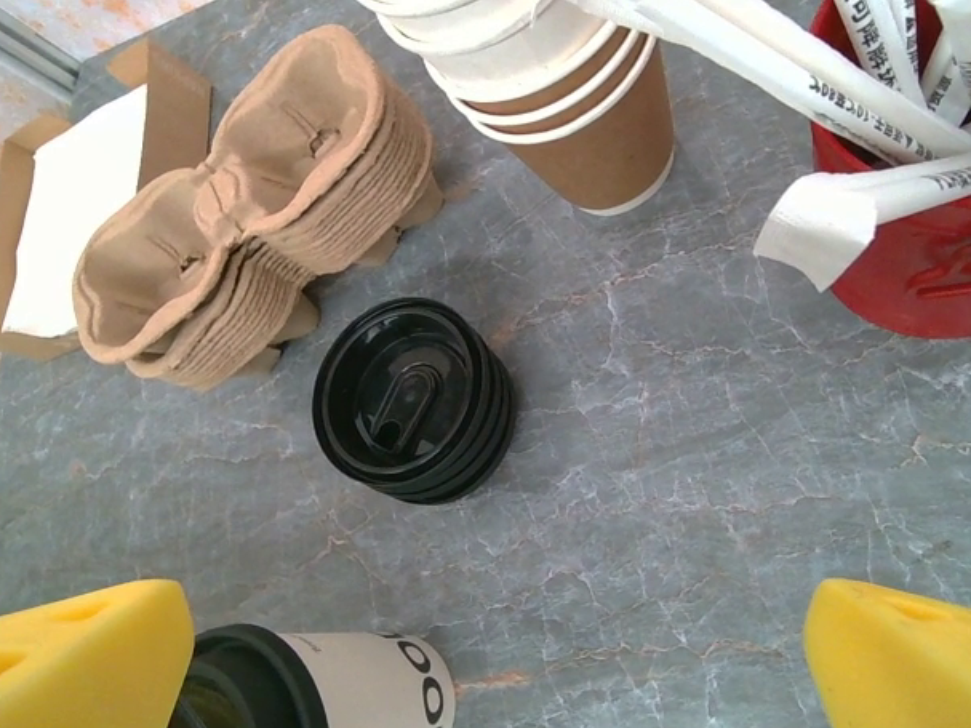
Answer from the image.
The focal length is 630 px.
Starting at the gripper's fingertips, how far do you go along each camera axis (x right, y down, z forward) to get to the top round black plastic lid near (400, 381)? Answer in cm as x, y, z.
(-4.6, -3.1, 21.3)

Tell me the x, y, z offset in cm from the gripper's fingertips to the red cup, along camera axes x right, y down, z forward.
(12.7, -6.3, 8.9)

